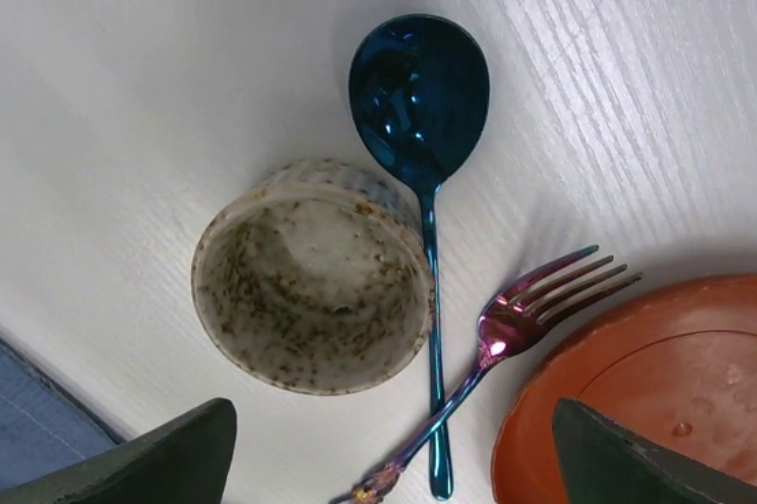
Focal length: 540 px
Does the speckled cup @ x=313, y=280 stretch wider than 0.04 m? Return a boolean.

True

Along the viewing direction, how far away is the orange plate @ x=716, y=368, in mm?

216 mm.

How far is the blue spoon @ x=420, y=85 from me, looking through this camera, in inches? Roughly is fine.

5 in.

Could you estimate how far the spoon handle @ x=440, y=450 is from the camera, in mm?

244 mm.

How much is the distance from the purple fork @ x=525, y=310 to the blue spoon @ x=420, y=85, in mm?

93 mm.

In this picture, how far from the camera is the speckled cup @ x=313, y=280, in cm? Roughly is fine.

19 cm.

